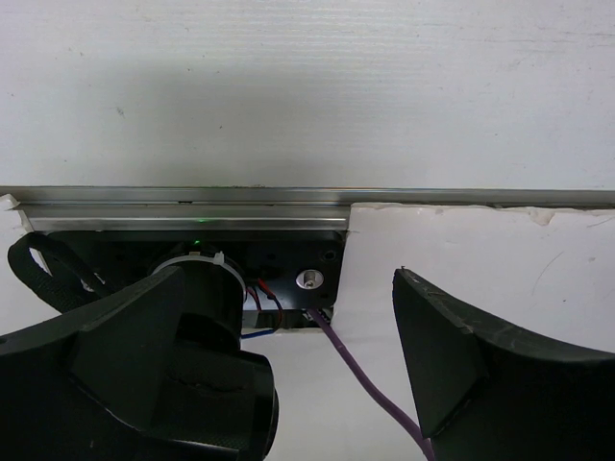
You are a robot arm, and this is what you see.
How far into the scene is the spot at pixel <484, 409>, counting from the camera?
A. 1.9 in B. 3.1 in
B. 3.1 in
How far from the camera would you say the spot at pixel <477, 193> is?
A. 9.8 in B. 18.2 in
A. 9.8 in
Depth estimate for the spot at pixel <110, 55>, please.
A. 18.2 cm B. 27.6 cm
A. 18.2 cm
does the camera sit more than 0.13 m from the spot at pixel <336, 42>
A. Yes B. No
A. Yes
